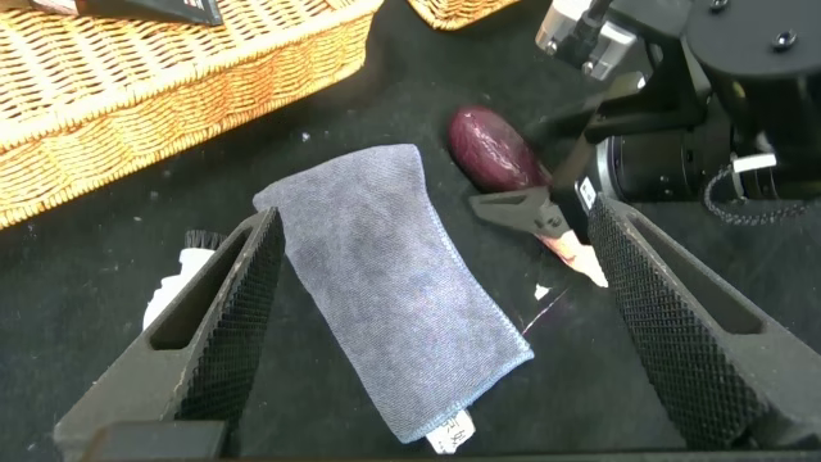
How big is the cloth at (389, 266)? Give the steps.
True span ~ 16.7 cm
Edges: (327, 163), (471, 402)
Span in pixels = sqrt((471 - 327)**2 + (402 - 163)**2) = 279 px
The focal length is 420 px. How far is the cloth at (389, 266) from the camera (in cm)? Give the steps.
Distance from the camera = focal length * true span / span in pixels = 420 * 16.7 / 279 = 25.1 cm
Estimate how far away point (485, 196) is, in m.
0.292
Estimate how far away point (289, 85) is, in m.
0.281
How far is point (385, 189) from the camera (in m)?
0.269
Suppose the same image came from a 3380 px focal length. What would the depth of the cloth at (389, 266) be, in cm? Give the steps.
Distance from the camera = focal length * true span / span in pixels = 3380 * 16.7 / 279 = 202.3 cm
